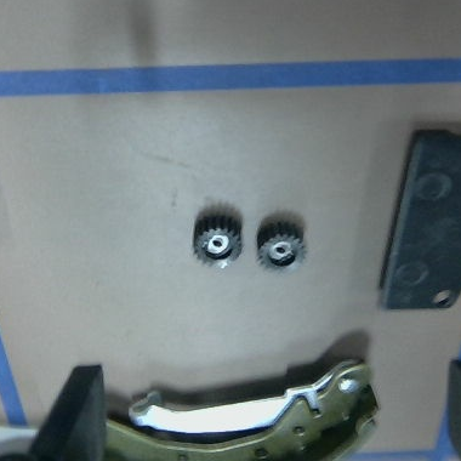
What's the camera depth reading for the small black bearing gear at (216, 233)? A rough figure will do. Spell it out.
Nine inches.

